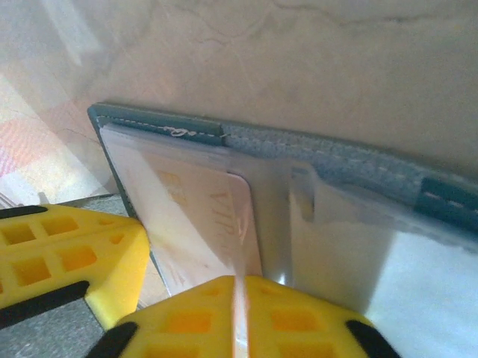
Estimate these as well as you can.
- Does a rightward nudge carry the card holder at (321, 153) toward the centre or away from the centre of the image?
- Away from the centre.
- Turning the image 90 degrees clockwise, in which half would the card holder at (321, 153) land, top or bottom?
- Bottom.
